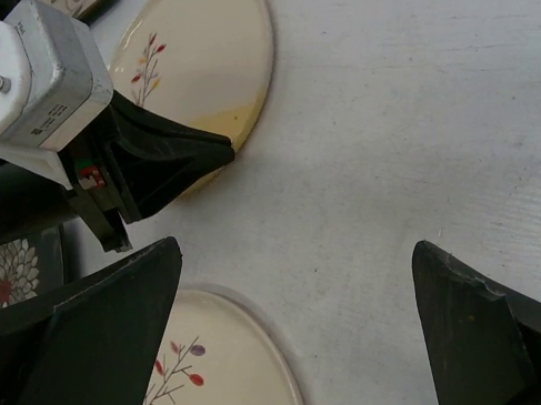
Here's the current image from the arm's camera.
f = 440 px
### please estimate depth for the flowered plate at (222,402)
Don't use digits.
twenty-nine centimetres

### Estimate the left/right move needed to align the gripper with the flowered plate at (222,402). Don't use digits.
left by five centimetres

